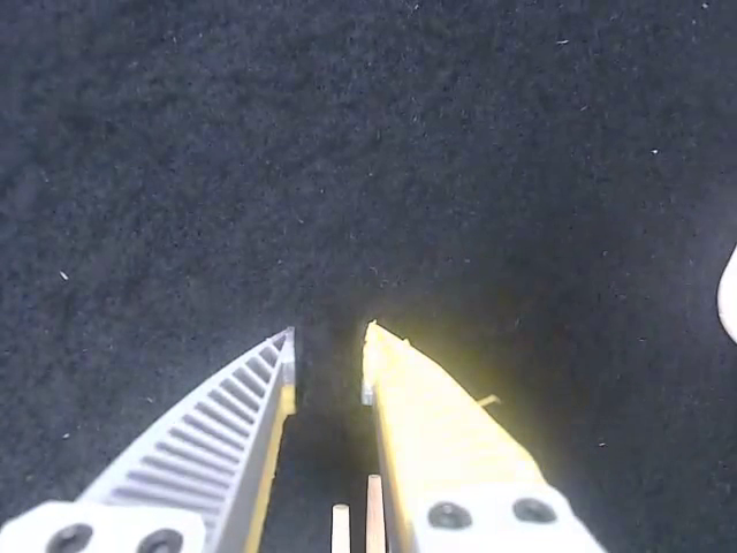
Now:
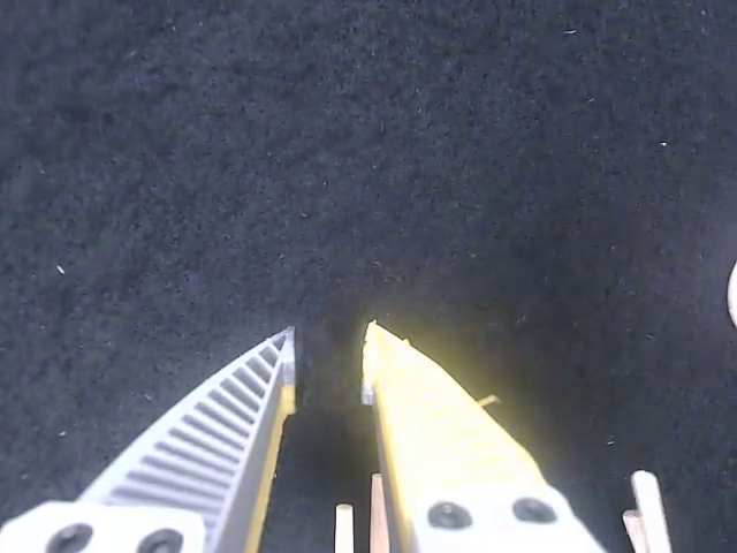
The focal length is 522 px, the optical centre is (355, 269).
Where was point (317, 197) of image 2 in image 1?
[314, 204]
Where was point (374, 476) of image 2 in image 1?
[371, 477]
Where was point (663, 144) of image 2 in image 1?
[654, 151]
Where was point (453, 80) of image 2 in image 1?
[447, 89]
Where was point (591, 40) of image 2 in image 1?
[583, 50]
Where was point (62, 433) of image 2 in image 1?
[66, 435]
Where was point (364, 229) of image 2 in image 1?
[360, 236]
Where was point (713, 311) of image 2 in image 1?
[703, 316]
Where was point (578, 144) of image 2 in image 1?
[570, 152]
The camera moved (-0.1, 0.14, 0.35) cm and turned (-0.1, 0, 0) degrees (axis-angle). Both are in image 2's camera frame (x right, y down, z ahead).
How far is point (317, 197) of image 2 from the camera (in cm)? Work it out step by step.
In image 1: (314, 204)
Lens distortion: small
Without the rotation = (314, 204) rotated by (0.1, 0, 0) degrees = (314, 203)
Shift in y = 203 - 197 = 6 px, too small to triangulate
Estimated depth ≈ 15.0 cm
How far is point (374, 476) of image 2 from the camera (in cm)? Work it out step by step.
In image 1: (371, 477)
Lens distortion: small
Without the rotation = (371, 477) rotated by (0.1, 0, 0) degrees = (371, 476)
Shift in x = 371 - 374 = -3 px, too small to triangulate
Estimated depth ≈ 14.6 cm
